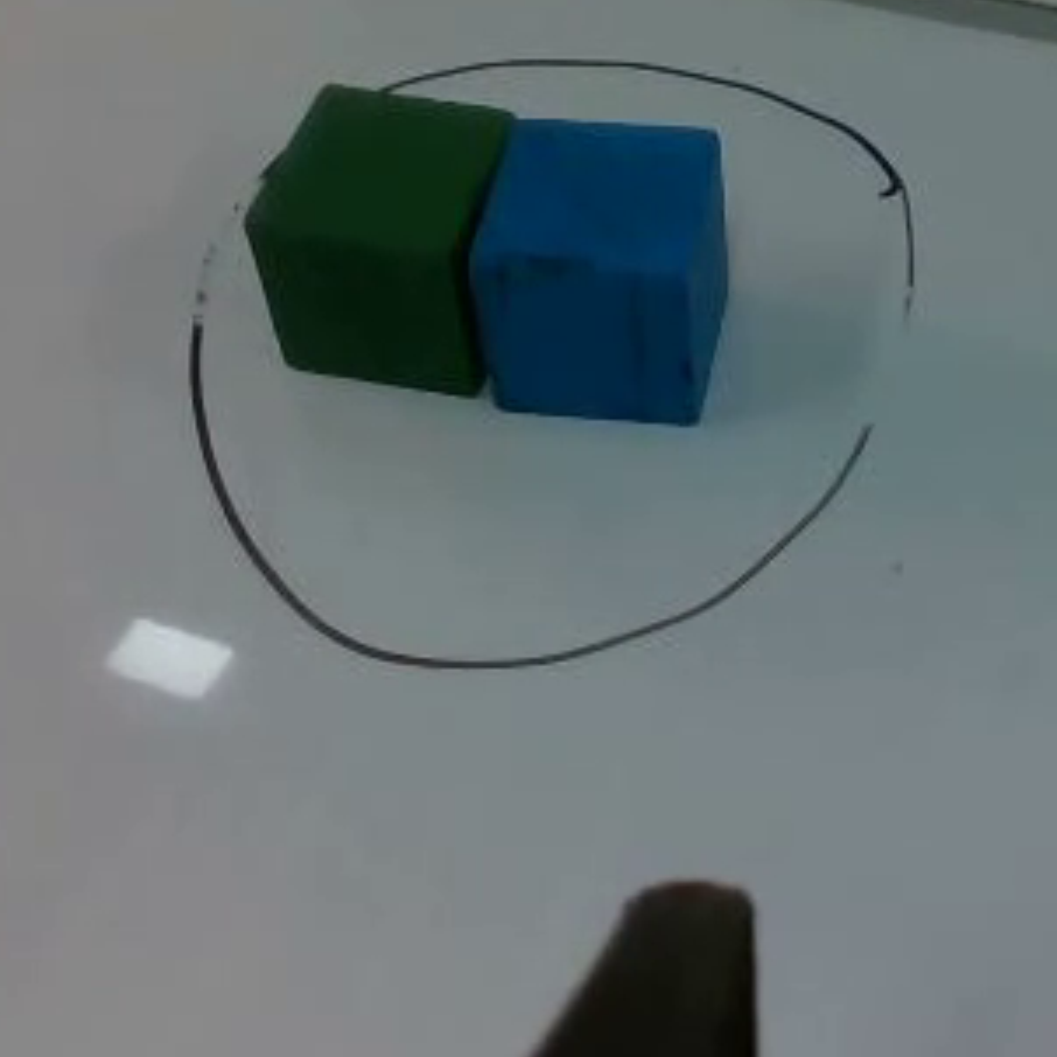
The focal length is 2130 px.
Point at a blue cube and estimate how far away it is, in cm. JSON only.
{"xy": [603, 257], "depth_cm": 46.1}
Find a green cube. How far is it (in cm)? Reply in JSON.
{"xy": [369, 208], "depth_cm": 47.4}
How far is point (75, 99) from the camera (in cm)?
58.3
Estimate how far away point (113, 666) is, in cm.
45.5
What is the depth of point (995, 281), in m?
0.530
